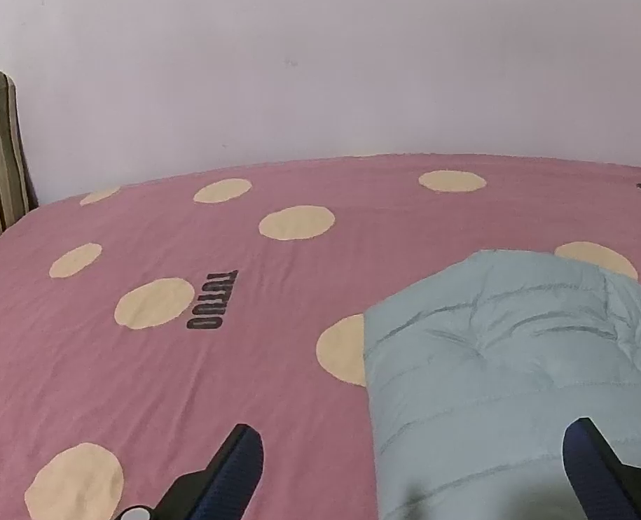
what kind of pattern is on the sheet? it has big cream-coloured round spots on a pink background, plus some dark lettering.
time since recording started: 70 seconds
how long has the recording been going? it's been going for 70 seconds.
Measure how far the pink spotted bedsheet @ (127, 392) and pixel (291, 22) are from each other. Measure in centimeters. 68.8
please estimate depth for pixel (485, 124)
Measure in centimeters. 77.1
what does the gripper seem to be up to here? it looks like it's handling or folding a light blue-grey quilted cloth on a bed.
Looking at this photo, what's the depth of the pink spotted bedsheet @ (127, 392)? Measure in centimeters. 36.3
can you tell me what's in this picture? a pink bedsheet with cream spots covers a bed against a pale wall, with a light blue-grey quilted cloth on the right and two dark gripper fingers at the bottom.
